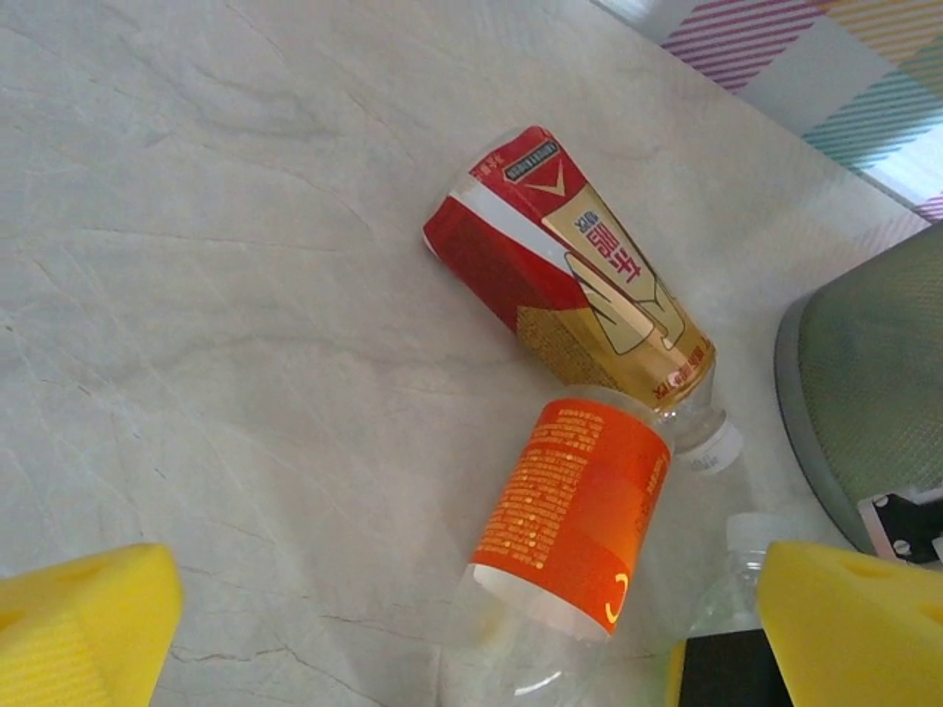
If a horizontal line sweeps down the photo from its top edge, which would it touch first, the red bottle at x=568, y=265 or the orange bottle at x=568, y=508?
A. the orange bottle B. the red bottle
B. the red bottle
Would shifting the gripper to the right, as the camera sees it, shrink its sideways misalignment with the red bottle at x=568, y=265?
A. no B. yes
B. yes
